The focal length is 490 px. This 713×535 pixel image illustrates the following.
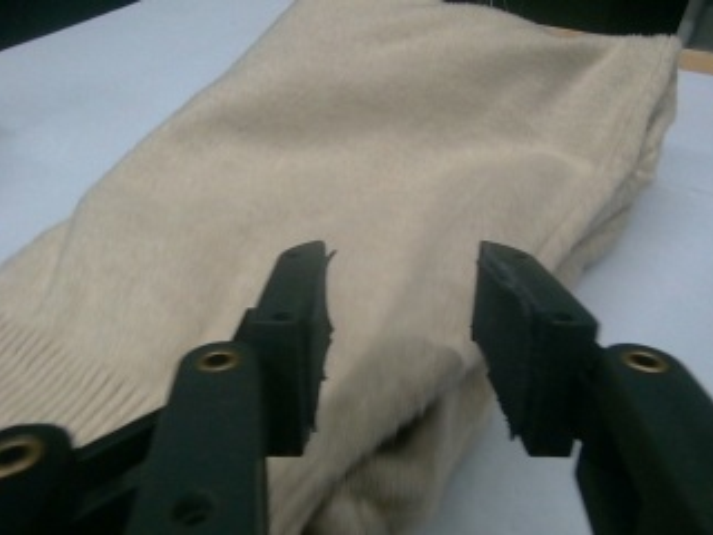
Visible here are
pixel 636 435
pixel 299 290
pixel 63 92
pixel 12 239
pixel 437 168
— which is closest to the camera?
pixel 636 435

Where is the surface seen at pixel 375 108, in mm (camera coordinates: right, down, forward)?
(9, -77, 234)

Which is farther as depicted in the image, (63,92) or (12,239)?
(63,92)

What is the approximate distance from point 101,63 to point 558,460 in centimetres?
47.2

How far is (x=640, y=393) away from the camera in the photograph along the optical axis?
0.063 metres

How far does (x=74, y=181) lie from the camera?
0.952ft

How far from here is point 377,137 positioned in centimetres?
23.2

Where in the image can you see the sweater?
[393, 146]

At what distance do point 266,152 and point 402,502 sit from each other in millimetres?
169

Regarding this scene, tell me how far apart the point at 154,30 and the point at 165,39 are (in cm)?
3.3

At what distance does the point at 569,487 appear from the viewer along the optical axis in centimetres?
14.6

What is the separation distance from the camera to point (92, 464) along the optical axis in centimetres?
6.3

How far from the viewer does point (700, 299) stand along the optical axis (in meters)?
0.201

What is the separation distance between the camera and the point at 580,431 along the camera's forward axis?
74 millimetres

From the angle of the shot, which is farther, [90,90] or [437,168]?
[90,90]

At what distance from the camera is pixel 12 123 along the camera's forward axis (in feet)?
1.173

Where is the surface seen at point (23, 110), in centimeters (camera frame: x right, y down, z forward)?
(-25.7, -12.1, 37.4)

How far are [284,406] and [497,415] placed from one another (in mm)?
111
